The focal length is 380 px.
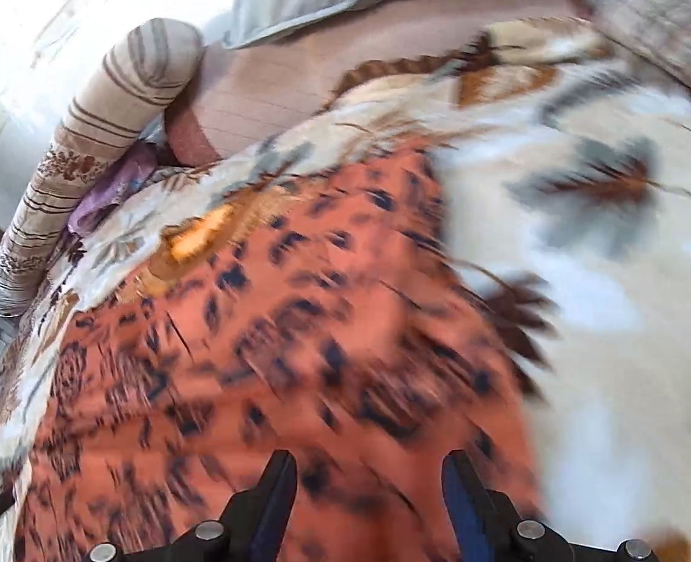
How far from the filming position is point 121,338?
298 millimetres

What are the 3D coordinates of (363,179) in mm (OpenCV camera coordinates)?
(14, -85, 305)

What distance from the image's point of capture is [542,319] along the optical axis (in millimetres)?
184

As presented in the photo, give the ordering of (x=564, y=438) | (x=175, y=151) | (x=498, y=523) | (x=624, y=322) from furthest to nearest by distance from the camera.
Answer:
1. (x=175, y=151)
2. (x=624, y=322)
3. (x=564, y=438)
4. (x=498, y=523)

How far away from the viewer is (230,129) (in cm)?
56.3

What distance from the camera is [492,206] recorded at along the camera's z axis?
260 mm

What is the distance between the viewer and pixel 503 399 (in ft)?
0.502

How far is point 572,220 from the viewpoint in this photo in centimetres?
22.1

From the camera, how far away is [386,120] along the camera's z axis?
42.2cm

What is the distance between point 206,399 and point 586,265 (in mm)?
254

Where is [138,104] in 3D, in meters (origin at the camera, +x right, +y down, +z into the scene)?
(-0.303, -0.278, 0.454)

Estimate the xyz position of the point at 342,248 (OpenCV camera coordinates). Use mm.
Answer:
(-2, -23, 262)

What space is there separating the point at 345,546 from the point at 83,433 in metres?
0.259

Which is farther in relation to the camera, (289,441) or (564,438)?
(289,441)

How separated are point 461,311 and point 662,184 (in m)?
0.203

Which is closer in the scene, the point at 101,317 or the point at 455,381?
the point at 455,381

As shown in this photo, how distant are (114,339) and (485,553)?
0.351 meters

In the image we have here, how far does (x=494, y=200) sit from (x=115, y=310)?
38.8cm

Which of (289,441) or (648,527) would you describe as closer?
(648,527)

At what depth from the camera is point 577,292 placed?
185 mm

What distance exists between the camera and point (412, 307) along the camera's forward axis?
201 mm

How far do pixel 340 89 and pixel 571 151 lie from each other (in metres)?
0.354

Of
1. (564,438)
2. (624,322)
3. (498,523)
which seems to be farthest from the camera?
(624,322)
